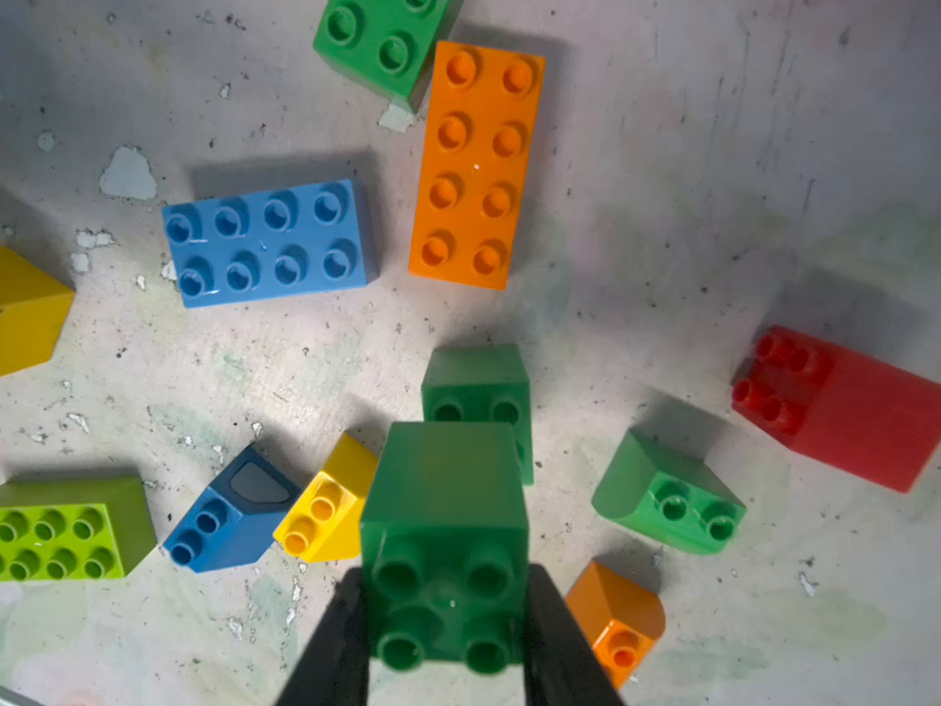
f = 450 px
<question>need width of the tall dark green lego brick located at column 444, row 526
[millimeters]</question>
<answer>Best guess: 30mm.</answer>
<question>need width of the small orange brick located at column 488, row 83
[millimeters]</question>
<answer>Best guess: 31mm.</answer>
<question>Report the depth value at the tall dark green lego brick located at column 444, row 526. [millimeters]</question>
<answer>79mm or so.</answer>
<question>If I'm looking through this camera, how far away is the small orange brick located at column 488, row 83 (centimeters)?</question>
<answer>13.0cm from the camera.</answer>
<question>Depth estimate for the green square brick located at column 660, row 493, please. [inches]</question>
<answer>Maybe 5.6in.</answer>
